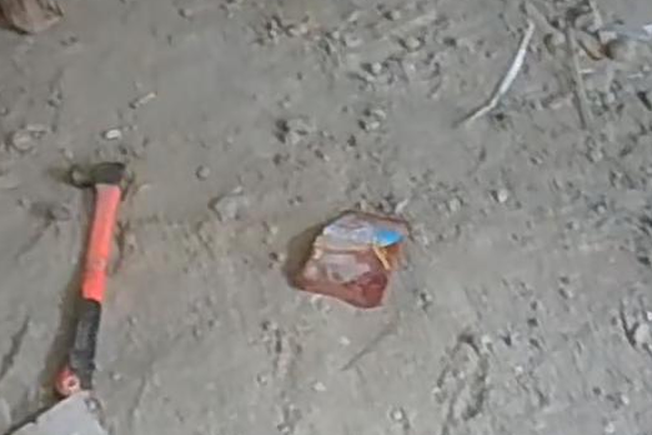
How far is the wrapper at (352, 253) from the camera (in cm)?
76.9
